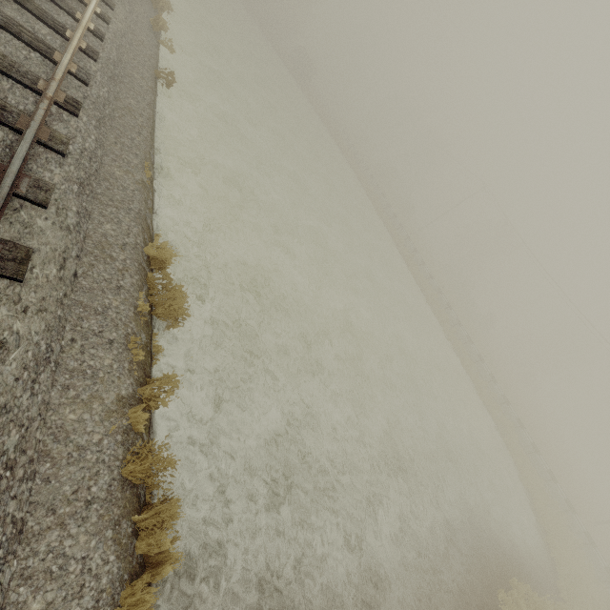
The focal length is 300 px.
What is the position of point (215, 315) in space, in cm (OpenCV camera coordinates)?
(-223, 25, 762)

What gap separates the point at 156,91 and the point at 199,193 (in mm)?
4068

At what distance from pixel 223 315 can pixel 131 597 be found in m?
5.42

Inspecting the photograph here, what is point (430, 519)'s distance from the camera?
9.52 metres

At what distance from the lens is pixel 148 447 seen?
12.2 feet

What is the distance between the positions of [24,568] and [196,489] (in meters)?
2.42

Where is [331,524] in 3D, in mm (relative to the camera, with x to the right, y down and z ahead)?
(566, 4747, 6590)

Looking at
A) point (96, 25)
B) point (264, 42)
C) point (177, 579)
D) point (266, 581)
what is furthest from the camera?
point (264, 42)

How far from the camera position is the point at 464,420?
1845 cm

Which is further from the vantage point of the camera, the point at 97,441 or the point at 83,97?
the point at 83,97

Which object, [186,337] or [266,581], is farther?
[186,337]

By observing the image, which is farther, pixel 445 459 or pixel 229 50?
pixel 229 50

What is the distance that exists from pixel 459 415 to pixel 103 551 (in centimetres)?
1941

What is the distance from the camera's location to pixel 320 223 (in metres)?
18.6

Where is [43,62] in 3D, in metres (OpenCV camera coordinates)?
(-5.29, -4.90, 6.16)

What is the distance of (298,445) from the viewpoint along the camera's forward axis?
23.6ft

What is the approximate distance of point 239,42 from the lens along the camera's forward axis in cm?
2973

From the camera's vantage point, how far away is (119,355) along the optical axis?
14.4 ft

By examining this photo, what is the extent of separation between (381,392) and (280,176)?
13.2 metres

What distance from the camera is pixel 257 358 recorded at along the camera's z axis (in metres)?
7.87

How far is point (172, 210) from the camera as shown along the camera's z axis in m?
8.71

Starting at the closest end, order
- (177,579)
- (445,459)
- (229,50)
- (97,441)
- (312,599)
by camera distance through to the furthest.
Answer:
(97,441) < (177,579) < (312,599) < (445,459) < (229,50)

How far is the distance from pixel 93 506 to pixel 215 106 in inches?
711
